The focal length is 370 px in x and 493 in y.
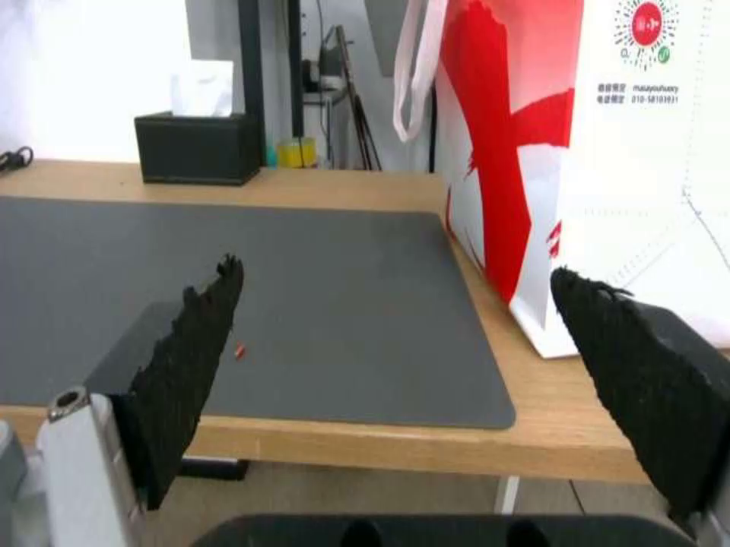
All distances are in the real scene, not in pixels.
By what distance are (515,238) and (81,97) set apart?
98.9 cm

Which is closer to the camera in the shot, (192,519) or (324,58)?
(192,519)

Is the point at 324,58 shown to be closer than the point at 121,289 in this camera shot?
No

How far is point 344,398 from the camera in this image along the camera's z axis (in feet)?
0.885

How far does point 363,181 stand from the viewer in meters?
0.754

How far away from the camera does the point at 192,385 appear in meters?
0.092

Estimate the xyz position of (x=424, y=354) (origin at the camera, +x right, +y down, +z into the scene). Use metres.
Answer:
(0.049, 0.050, 0.309)

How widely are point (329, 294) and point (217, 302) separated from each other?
0.908 ft

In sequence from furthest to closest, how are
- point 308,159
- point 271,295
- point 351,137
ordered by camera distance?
point 351,137
point 308,159
point 271,295

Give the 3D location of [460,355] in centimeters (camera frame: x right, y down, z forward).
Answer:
(7.8, 5.1, 30.7)

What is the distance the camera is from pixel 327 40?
2.566 m

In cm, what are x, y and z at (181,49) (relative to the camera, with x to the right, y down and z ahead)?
(-40.8, -37.3, 79.9)

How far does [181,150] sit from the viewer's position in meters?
0.701

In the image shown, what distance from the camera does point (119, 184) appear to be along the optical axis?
2.308 feet

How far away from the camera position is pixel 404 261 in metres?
0.447

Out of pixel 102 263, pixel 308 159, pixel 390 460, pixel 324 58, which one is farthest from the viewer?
pixel 324 58

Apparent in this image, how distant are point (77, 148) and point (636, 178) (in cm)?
109.4

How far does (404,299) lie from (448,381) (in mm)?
105

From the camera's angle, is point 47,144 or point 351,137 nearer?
point 47,144

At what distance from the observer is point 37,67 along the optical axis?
825 millimetres

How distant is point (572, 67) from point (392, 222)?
0.323 meters

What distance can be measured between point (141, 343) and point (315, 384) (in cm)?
20.4

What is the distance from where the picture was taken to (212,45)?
88.6cm
